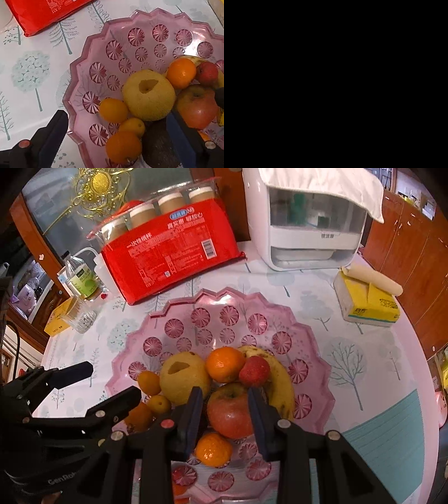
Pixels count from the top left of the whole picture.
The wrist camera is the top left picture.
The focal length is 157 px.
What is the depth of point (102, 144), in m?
0.170
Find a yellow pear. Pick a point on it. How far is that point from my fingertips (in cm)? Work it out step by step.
Where the fingertips would meet: at (115, 112), depth ≈ 13.1 cm
Yellow pear: at (148, 94), depth ≈ 18.3 cm
Ahead = object depth − fingertip depth = 18.3 − 13.1 = 5.2 cm
Right of the fingertips ≈ 4.0 cm
Down from the fingertips ≈ -0.8 cm
Straight-line distance = √(ahead² + right² + down²) = √(5.2² + 4.0² + (-0.8)²) = 6.6 cm
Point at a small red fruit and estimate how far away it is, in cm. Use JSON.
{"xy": [206, 73], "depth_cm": 18.5}
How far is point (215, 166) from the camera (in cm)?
5.5
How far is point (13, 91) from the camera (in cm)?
24.4
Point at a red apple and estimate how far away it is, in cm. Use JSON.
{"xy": [197, 107], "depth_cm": 18.0}
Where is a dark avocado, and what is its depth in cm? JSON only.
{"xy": [158, 150], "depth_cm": 14.9}
